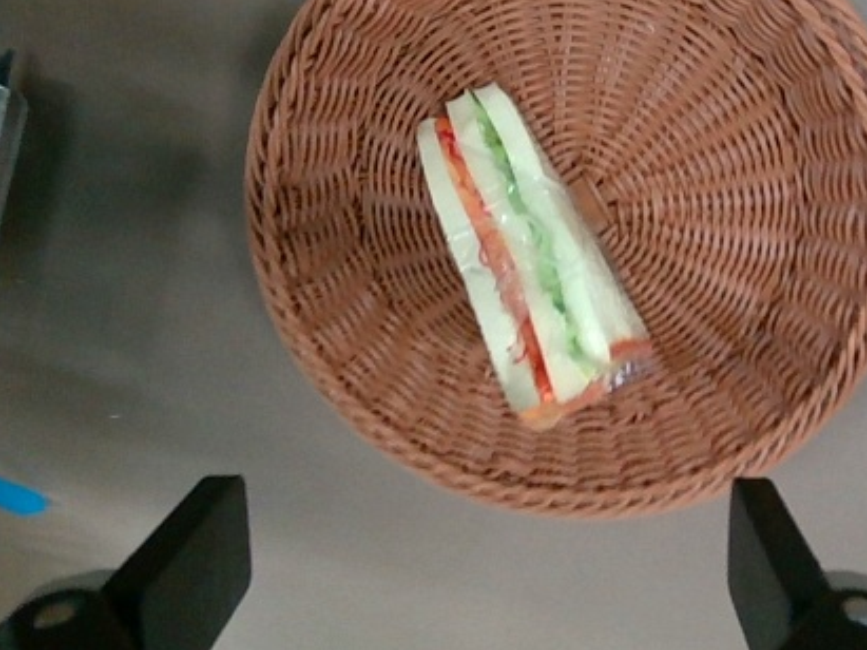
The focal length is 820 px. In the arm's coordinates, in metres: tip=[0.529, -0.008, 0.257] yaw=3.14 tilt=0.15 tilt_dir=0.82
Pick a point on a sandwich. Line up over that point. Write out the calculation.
Sandwich: pixel (524, 252)
Going straight down, the gripper lands at: (566, 242)
Error right in the picture ~ -0.016 m
Error up in the picture ~ -0.004 m
Picture right, in the arm's axes = (cos(yaw), sin(yaw)) = (cos(3.14), sin(3.14)) = (-1.000, 0.002)
Picture up, in the arm's axes = (-sin(yaw), cos(yaw)) = (-0.002, -1.000)
Move = error right * picture right + error up * picture up = -0.016 * (-1.000, 0.002) + (-0.004) * (-0.002, -1.000) = (0.016, 0.004) m
New position = tip + move = (0.529, -0.008) + (0.016, 0.004) = (0.545, -0.004) m
Length of the move = sqrt(0.016**2 + 0.004**2) = 0.016 m
Lined up already (within 0.02 m)? 0.016 < 0.02, so yes
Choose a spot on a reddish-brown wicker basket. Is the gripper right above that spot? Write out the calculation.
Reddish-brown wicker basket: pixel (804, 91)
Going straight down, the gripper lands at: (566, 242)
Error right in the picture ~ 0.100 m
Error up in the picture ~ 0.053 m
Picture right, in the arm's axes = (cos(yaw), sin(yaw)) = (cos(3.14), sin(3.14)) = (-1.000, 0.002)
Picture up, in the arm's axes = (-sin(yaw), cos(yaw)) = (-0.002, -1.000)
Move = error right * picture right + error up * picture up = 0.100 * (-1.000, 0.002) + 0.053 * (-0.002, -1.000) = (-0.100, -0.053) m
New position = tip + move = (0.529, -0.008) + (-0.100, -0.053) = (0.429, -0.061) m
Length of the move = sqrt((-0.100)**2 + (-0.053)**2) = 0.113 m
Lined up (within 0.02 m)? 0.113 >= 0.02, so no
